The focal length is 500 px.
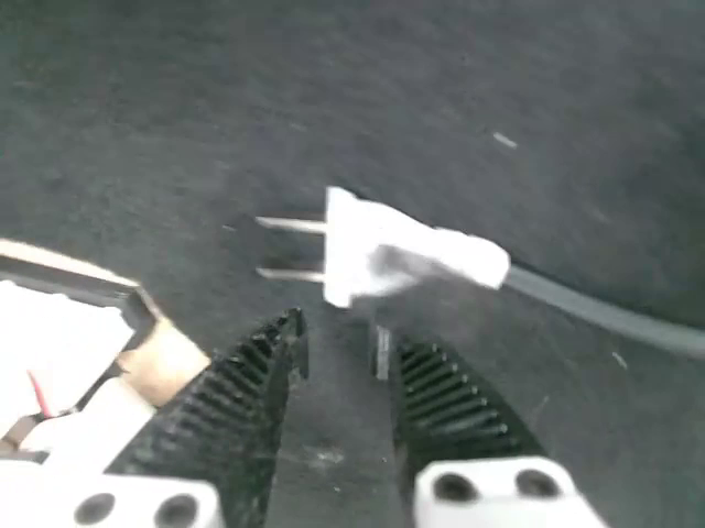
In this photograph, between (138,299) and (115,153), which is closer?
(115,153)

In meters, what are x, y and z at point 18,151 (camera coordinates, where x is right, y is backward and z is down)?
(-0.077, -0.118, -0.025)

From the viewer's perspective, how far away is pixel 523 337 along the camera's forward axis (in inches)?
4.94

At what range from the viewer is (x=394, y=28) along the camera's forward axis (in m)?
0.09

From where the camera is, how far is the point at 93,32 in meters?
0.10

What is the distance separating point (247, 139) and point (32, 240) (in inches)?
2.66

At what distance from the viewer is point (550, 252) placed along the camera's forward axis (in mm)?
113

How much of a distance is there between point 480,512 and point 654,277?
0.07 metres

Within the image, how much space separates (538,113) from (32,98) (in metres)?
0.11

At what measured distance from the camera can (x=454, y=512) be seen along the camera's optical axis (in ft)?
0.23

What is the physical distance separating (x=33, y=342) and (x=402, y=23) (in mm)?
130

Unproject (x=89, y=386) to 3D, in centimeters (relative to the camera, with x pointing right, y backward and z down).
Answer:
(-7.6, -14.9, 3.8)

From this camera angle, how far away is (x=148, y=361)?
147mm

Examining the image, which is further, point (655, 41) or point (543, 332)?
point (543, 332)

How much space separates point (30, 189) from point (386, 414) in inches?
4.37

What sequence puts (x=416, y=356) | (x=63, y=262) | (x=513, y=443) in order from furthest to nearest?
(x=63, y=262)
(x=416, y=356)
(x=513, y=443)

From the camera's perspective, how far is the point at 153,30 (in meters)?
0.10

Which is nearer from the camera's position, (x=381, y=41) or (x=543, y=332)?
(x=381, y=41)

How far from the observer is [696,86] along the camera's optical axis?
0.09 m

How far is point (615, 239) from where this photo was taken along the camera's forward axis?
110mm

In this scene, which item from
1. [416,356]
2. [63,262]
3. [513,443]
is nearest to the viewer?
[513,443]

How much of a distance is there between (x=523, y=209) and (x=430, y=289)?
0.03 metres

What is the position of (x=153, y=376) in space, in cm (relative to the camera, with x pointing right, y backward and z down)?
(-5.8, -15.0, 3.6)
